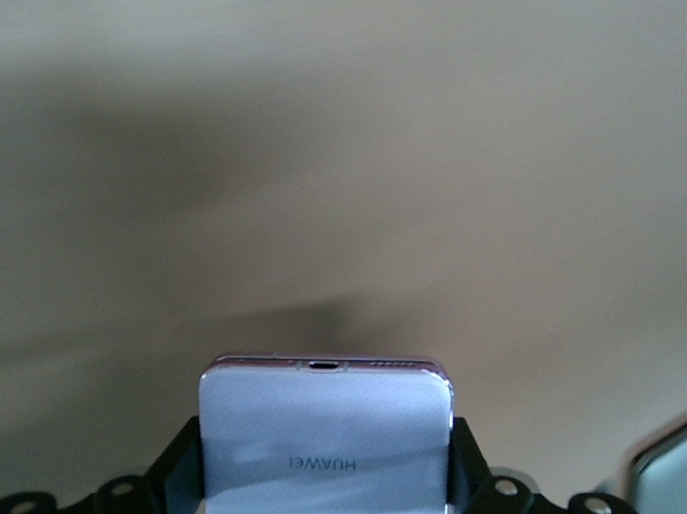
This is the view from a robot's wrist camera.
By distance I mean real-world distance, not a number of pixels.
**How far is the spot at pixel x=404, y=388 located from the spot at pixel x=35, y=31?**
0.15 m

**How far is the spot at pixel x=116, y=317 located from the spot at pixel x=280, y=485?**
0.09 m

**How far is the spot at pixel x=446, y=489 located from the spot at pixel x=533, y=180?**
0.15 m

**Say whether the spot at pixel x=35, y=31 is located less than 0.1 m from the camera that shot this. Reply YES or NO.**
NO

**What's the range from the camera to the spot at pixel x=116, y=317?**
0.17 m

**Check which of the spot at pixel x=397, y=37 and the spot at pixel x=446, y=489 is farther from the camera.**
The spot at pixel x=397, y=37

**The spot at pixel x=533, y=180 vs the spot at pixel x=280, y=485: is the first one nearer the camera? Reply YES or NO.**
NO

